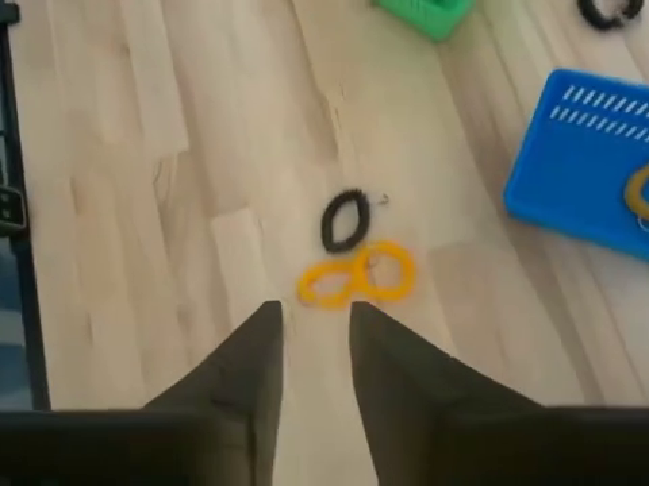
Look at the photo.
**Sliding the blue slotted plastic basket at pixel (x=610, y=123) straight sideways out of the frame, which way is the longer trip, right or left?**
Left.

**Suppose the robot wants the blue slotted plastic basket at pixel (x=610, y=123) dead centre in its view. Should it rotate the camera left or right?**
Right.

